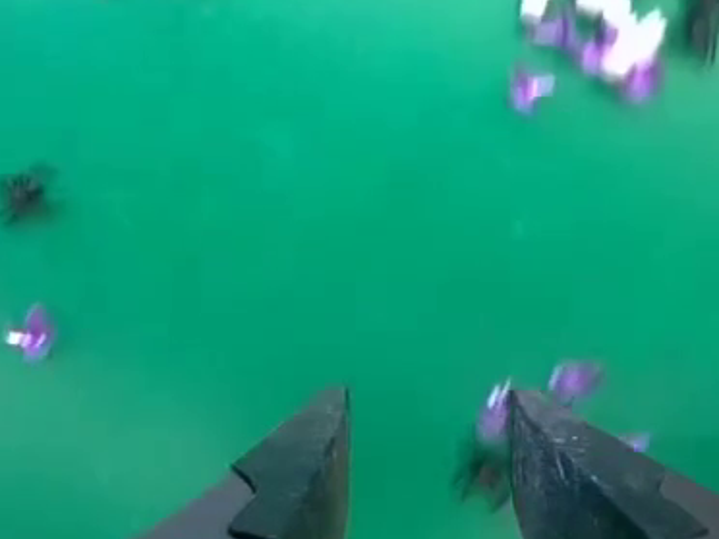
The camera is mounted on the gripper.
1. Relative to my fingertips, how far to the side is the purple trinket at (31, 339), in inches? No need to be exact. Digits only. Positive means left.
7
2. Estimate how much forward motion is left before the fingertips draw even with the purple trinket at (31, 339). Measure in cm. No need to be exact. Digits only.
16
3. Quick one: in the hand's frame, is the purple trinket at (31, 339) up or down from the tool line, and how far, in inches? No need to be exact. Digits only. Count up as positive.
-2
